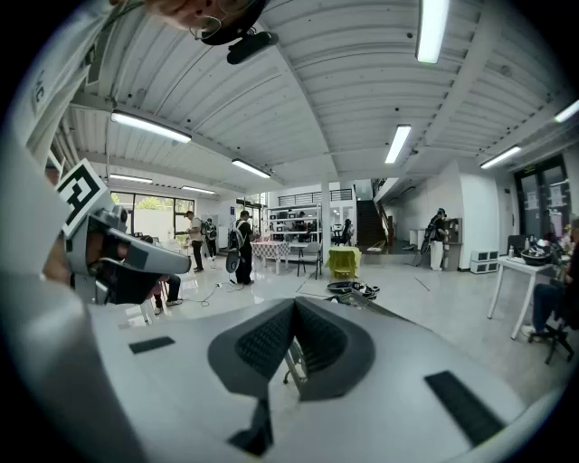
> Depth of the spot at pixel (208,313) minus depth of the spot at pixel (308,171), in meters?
-2.47m
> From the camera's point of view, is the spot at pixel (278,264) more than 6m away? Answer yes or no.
no
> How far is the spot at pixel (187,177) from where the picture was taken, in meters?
3.34m
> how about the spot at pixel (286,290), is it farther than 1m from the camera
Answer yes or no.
yes
